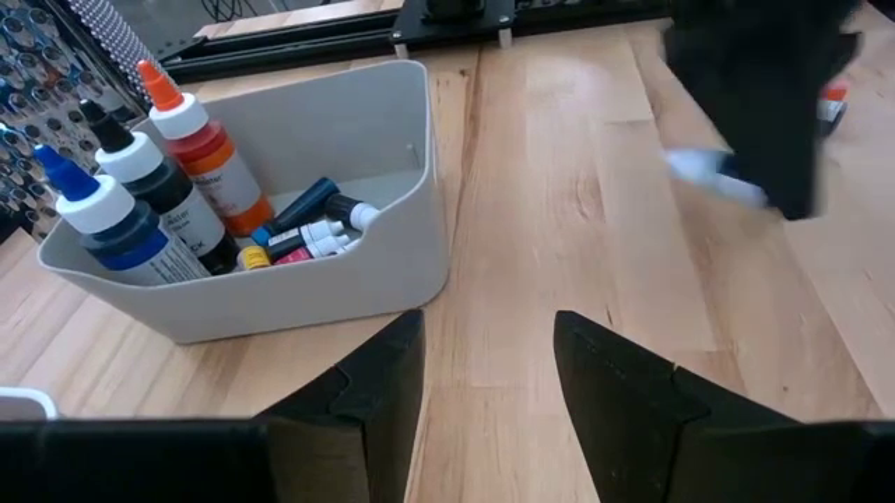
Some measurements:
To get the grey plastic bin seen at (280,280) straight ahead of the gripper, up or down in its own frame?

It's down.

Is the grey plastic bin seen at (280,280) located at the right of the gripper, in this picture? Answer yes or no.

no

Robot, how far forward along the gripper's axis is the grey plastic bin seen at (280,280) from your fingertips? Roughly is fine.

11 cm more.

